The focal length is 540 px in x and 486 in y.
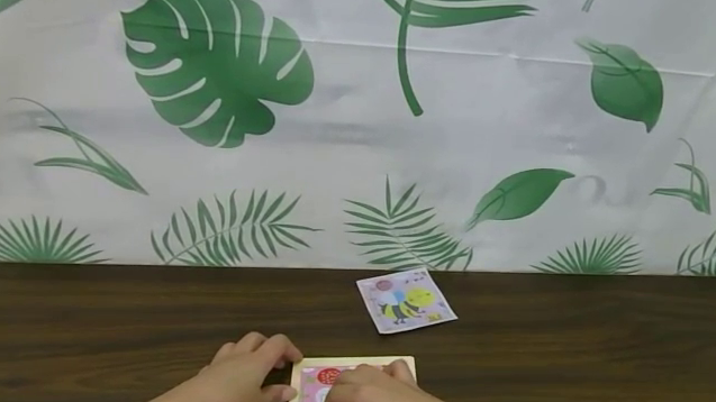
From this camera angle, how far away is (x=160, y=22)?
44.7 cm

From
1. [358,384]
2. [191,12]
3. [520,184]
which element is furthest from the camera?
[520,184]

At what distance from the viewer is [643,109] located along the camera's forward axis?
48.4 cm

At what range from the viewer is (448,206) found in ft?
1.819

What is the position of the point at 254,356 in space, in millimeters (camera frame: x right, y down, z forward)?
(-80, 136, 430)

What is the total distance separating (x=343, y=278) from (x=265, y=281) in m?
0.081

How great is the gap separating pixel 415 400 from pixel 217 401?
0.436 ft

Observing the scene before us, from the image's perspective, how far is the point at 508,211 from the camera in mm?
559

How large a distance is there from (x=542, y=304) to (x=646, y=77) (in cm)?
28.3

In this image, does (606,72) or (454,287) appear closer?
(606,72)

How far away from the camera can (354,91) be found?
18.70 inches

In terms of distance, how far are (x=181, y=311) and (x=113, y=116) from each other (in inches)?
8.19

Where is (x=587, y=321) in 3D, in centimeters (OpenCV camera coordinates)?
(25.0, 14.6, 55.3)

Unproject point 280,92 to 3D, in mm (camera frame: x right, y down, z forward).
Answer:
(-63, -101, 473)

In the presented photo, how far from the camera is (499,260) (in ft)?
1.959

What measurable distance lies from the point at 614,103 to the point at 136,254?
1.651 feet

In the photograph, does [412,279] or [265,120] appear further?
[412,279]

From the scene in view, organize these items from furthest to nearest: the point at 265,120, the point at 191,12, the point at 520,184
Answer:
1. the point at 520,184
2. the point at 265,120
3. the point at 191,12

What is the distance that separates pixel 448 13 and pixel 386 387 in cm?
32.5

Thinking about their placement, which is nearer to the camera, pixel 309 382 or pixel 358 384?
pixel 358 384

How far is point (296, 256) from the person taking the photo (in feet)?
1.920

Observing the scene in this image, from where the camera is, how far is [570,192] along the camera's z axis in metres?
0.544

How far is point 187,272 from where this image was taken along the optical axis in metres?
0.598
